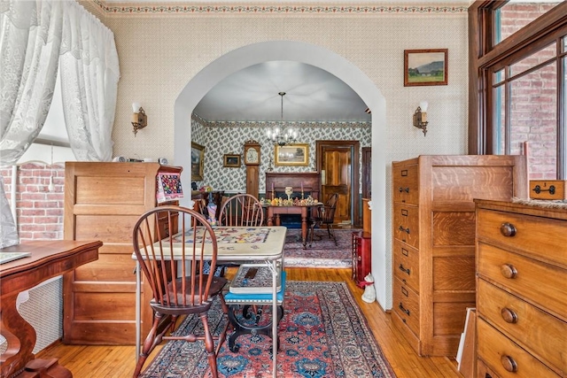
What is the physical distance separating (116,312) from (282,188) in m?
5.73

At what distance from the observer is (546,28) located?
6.16 feet

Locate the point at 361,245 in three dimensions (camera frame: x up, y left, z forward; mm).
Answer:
(-659, -911, 3322)

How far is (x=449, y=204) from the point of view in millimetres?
1985

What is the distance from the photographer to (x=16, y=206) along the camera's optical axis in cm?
210

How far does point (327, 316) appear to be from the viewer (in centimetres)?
260

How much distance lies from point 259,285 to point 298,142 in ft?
20.3

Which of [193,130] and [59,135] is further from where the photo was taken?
[193,130]

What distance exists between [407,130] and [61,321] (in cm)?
334

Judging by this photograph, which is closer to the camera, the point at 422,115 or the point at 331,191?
the point at 422,115

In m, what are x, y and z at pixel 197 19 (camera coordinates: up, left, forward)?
(1.65, 0.84, 2.78)

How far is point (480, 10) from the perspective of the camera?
2590 mm

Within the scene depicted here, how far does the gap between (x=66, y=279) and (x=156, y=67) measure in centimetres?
200

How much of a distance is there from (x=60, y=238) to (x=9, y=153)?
0.95 m

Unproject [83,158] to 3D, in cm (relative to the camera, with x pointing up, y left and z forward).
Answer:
(24, 159, 228)

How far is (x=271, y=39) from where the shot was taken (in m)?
2.77

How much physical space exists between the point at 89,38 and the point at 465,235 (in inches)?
126

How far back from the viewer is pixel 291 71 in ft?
14.1

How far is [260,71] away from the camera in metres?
4.32

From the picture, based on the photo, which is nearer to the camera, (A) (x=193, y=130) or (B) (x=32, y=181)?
(B) (x=32, y=181)

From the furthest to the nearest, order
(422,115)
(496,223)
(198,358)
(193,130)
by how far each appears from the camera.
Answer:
(193,130), (422,115), (198,358), (496,223)

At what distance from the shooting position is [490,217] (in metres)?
1.38

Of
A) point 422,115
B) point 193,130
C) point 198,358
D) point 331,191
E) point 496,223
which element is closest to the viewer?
point 496,223
